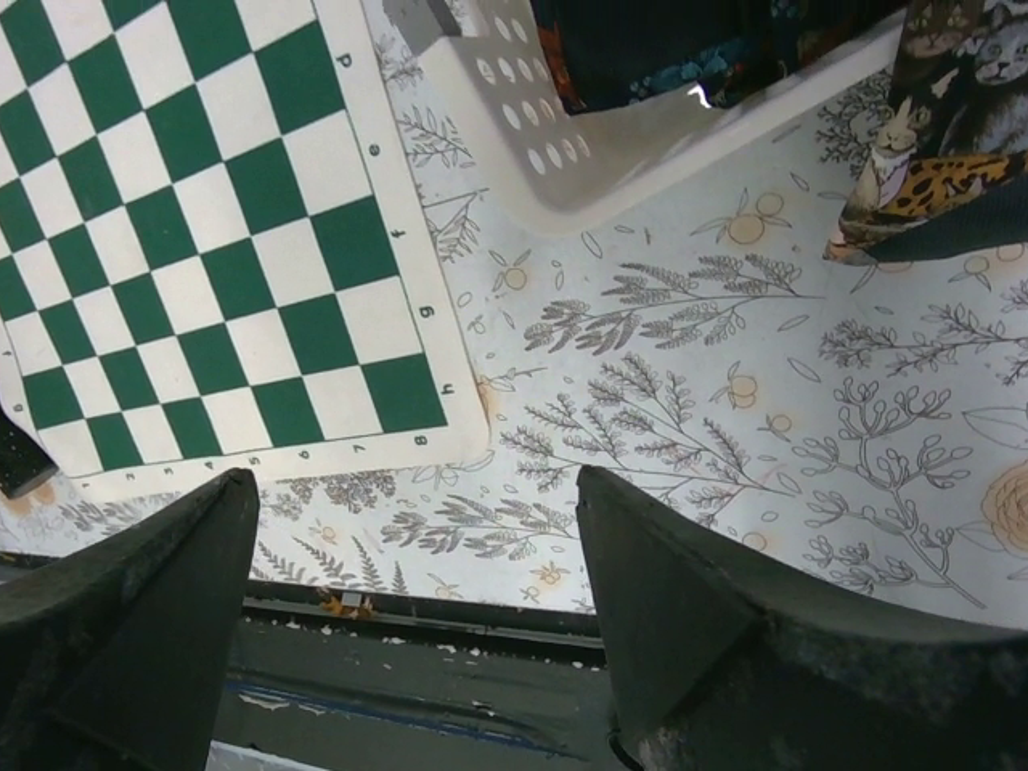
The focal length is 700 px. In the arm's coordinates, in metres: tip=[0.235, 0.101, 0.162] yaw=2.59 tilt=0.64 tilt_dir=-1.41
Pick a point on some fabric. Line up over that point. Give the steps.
Fabric: at (991, 84)
Going straight down, the gripper lands at: (592, 299)
Gap right in the picture ≈ 0.096 m
Gap up in the picture ≈ 0.078 m
Picture right, in the arm's axes = (cos(yaw), sin(yaw)) = (cos(2.59), sin(2.59)) = (-0.852, 0.524)
Picture up, in the arm's axes = (-sin(yaw), cos(yaw)) = (-0.524, -0.852)
Move = gap right * picture right + gap up * picture up = 0.096 * (-0.852, 0.524) + 0.078 * (-0.524, -0.852) = (-0.123, -0.016) m
New position = tip + move = (0.235, 0.101) + (-0.123, -0.016) = (0.112, 0.085) m
Distance to move = sqrt((-0.123)^2 + (-0.016)^2) = 0.124 m
Lined up before the move (within 0.02 m)? 0.124 >= 0.02, so no
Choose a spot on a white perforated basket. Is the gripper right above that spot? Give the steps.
White perforated basket: at (575, 167)
Going straight down, the gripper lands at: (592, 299)
Gap right in the picture ≈ 0.000 m
Gap up in the picture ≈ 0.055 m
Picture right, in the arm's axes = (cos(yaw), sin(yaw)) = (cos(2.59), sin(2.59)) = (-0.852, 0.524)
Picture up, in the arm's axes = (-sin(yaw), cos(yaw)) = (-0.524, -0.852)
Move = gap right * picture right + gap up * picture up = 0.000 * (-0.852, 0.524) + 0.055 * (-0.524, -0.852) = (-0.029, -0.047) m
New position = tip + move = (0.235, 0.101) + (-0.029, -0.047) = (0.206, 0.054) m
Distance to move = sqrt((-0.029)^2 + (-0.047)^2) = 0.055 m
Lined up (within 0.02 m)? 0.055 >= 0.02, so no
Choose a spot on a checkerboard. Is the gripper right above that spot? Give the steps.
Checkerboard: at (155, 148)
Going straight down, the gripper lands at: (592, 299)
Gap right in the picture ≈ -0.224 m
Gap up in the picture ≈ 0.053 m
Picture right, in the arm's axes = (cos(yaw), sin(yaw)) = (cos(2.59), sin(2.59)) = (-0.852, 0.524)
Picture up, in the arm's axes = (-sin(yaw), cos(yaw)) = (-0.524, -0.852)
Move = gap right * picture right + gap up * picture up = -0.224 * (-0.852, 0.524) + 0.053 * (-0.524, -0.852) = (0.163, -0.163) m
New position = tip + move = (0.235, 0.101) + (0.163, -0.163) = (0.398, -0.062) m
Distance to move = sqrt(0.163^2 + (-0.163)^2) = 0.231 m
Lined up (within 0.02 m)? 0.231 >= 0.02, so no
